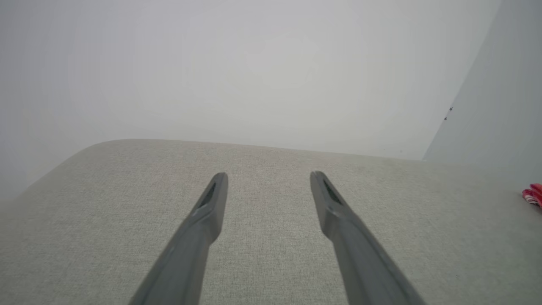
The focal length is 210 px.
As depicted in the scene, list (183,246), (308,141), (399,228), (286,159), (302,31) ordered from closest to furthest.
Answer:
(183,246) → (399,228) → (286,159) → (302,31) → (308,141)

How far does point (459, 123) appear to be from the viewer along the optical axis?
26.86 inches

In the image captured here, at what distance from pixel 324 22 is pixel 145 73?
0.49m

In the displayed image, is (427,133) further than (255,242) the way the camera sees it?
Yes

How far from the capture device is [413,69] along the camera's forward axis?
24.73 inches

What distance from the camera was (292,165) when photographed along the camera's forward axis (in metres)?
0.41

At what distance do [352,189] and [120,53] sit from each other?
624mm

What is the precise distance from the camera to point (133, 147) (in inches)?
17.29

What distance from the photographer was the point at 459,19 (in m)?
0.57

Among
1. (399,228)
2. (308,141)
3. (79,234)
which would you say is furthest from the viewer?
(308,141)

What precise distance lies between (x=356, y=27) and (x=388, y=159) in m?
0.36

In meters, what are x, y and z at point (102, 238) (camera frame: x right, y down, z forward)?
(-0.192, 0.106, 0.232)

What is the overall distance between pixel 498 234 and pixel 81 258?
1.843ft

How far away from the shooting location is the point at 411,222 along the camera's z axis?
0.30m

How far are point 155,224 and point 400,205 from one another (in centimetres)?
36.5

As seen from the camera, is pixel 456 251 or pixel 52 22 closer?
pixel 456 251

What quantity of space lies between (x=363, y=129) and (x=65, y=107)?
2.941 feet

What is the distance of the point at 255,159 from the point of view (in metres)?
0.43

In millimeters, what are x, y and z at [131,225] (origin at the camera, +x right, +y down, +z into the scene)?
(-168, 97, 250)

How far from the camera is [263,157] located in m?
0.44

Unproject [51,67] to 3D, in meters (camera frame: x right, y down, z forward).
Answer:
(-0.554, -0.202, 0.501)

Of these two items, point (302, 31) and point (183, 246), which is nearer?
point (183, 246)

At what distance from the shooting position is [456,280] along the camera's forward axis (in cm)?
23.1
